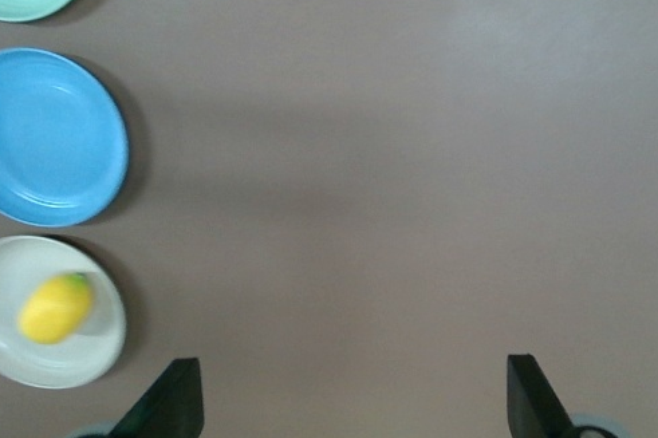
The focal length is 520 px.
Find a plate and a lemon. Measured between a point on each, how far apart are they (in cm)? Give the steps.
Plate: pixel (43, 142), depth ~ 58.1 cm
Lemon: pixel (52, 314), depth ~ 56.4 cm
Difference in the image plane ~ 19.1 cm
Depth difference = 58.1 - 56.4 = 1.7 cm
Straight-line distance = sqrt(difference in the image plane**2 + depth difference**2) = sqrt(19.1**2 + 1.7**2) = 19.2 cm
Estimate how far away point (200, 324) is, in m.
0.628
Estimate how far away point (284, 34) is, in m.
0.546
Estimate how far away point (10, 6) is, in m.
0.536
